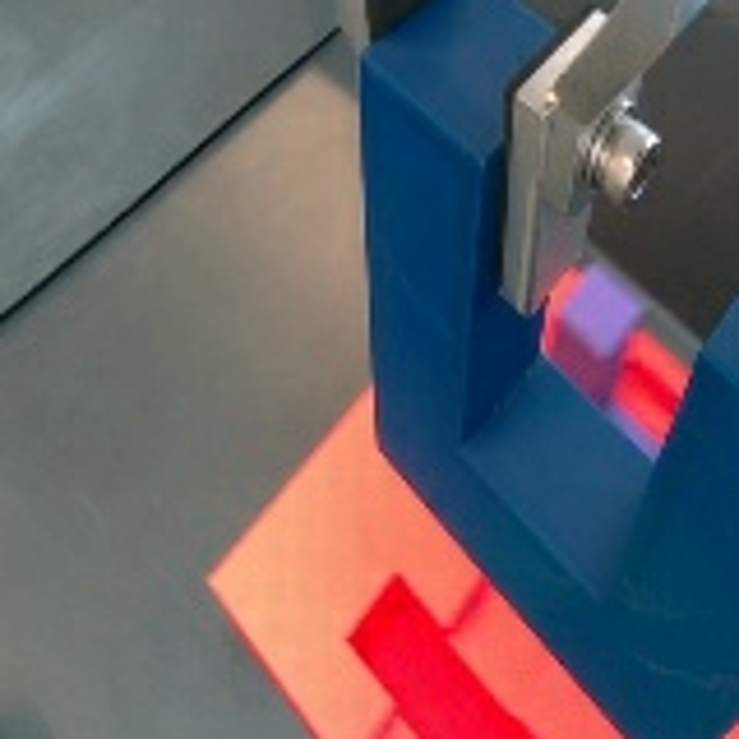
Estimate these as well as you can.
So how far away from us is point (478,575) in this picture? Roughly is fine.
Approximately 13 in.
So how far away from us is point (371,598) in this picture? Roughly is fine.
Approximately 13 in.
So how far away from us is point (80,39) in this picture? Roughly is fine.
Approximately 19 in.
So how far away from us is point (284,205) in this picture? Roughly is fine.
Approximately 20 in.
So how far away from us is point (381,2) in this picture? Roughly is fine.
Approximately 5 in.
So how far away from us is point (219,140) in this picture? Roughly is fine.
Approximately 21 in.
